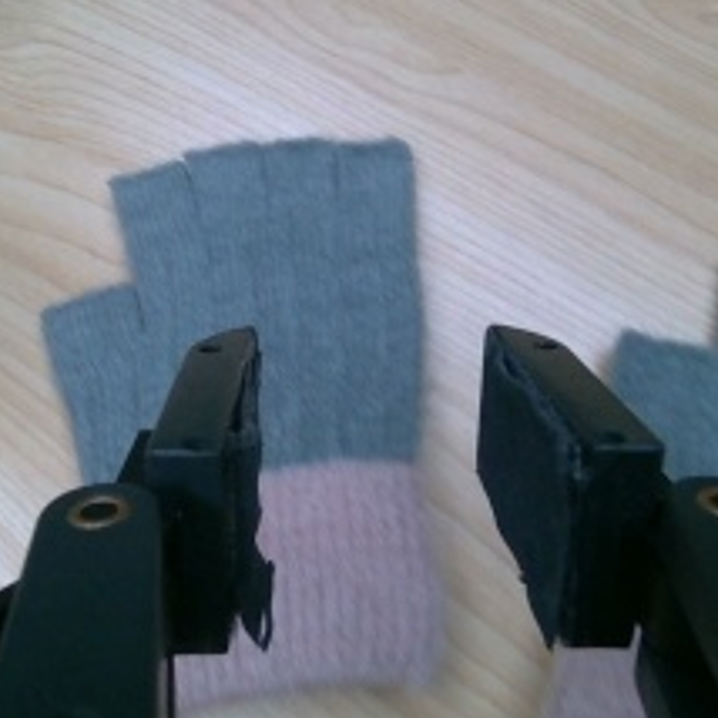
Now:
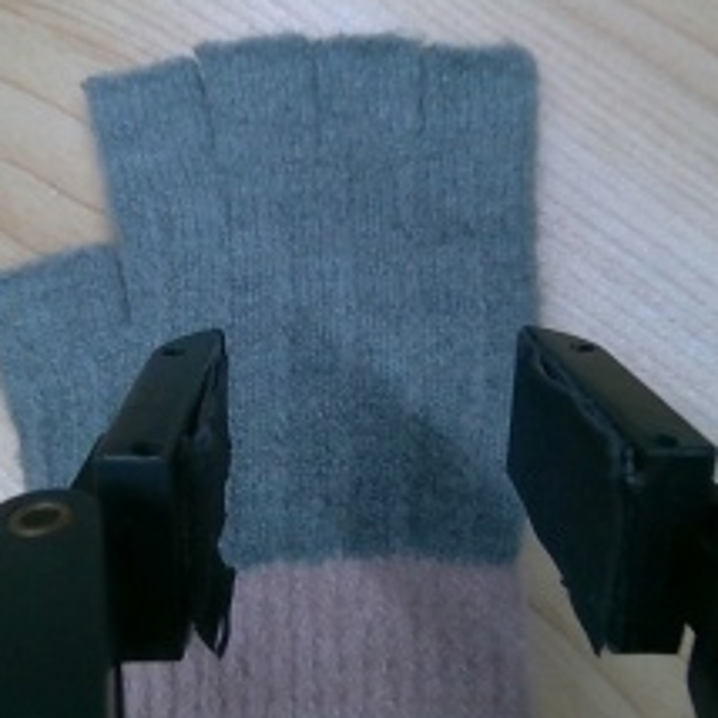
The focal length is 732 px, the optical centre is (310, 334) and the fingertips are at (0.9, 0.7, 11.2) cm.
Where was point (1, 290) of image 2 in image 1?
[56, 317]
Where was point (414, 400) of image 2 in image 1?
[340, 363]
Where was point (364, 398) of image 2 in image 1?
[306, 365]
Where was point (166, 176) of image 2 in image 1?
[167, 236]
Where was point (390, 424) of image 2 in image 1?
[324, 379]
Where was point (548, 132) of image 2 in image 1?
[423, 192]
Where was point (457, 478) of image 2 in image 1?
[371, 409]
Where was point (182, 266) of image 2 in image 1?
[180, 291]
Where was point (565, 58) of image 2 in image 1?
[431, 146]
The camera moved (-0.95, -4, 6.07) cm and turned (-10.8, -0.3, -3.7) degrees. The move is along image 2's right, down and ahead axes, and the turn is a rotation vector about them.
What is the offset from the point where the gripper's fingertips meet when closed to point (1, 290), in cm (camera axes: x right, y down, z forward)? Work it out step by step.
Same point in image 1: (56, 317)
Lens distortion: small
Corrected for the turn = (56, 317) rotated by (10.8, 0.3, 3.7) degrees = (60, 160)
Shift in y = 160 - 290 = -130 px
Pixels from centre = 160 - 334 = -174 px
Depth = (focal length * move down - pixels from centre * move ahead) / shift = (732 * (-4) - (-174) * 6.07) / (-130) = (-2928 - (-1056.18)) / (-130) = -1871.82 / (-130) = 14.4 cm
Right of the camera = (x - centre x) * depth / focal length = (1 - 310) * 14.4 / 732 = -6.1 cm
Down from the camera = (y - centre y) * depth / focal length = (290 - 334) * 14.4 / 732 = -0.9 cm
Offset = (right, down, depth) - fingertips = (-6.1, -0.9, 14.4) - (0.9, 0.7, 11.2) = (-7.0, -1.6, 3.2) cm
Between the fingers? no
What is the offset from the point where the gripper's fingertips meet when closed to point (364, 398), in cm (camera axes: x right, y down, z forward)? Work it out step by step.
Same point in image 1: (306, 365)
Lens distortion: small
Corrected for the turn = (306, 365) rotated by (10.8, 0.3, 3.7) degrees = (312, 226)
Shift in y = 226 - 398 = -172 px
Pixels from centre = 226 - 334 = -108 px
Depth = (focal length * move down - pixels from centre * move ahead) / shift = (732 * (-4) - (-108) * 6.07) / (-172) = (-2928 - (-655.56)) / (-172) = -2272.44 / (-172) = 13.2 cm
Right of the camera = (x - centre x) * depth / focal length = (364 - 310) * 13.2 / 732 = 1.0 cm
Down from the camera = (y - centre y) * depth / focal length = (398 - 334) * 13.2 / 732 = 1.2 cm
Offset = (right, down, depth) - fingertips = (1.0, 1.2, 13.2) - (0.9, 0.7, 11.2) = (0.1, 0.5, 2.0) cm
Between the fingers? no
